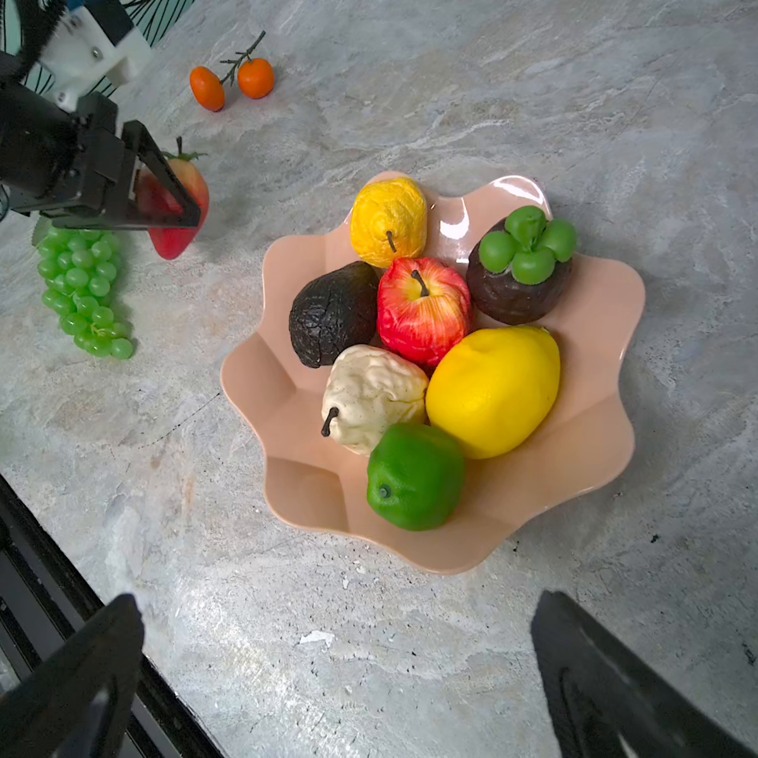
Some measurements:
On the horizontal axis of the image, the gripper is positioned relative to the fruit bowl located at (590, 367) on the left.
Horizontal move in the image needed to bring the lime to the fruit bowl located at (590, 367): right.
